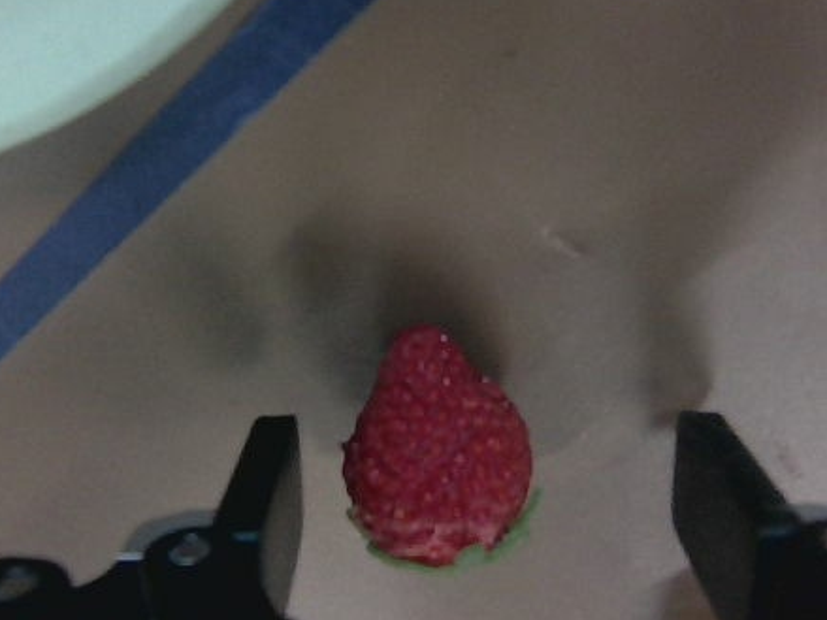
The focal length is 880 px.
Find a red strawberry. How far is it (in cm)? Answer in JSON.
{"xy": [436, 468], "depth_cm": 12.8}
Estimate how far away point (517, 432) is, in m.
0.136
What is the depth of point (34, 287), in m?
0.151
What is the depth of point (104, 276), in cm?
14.7
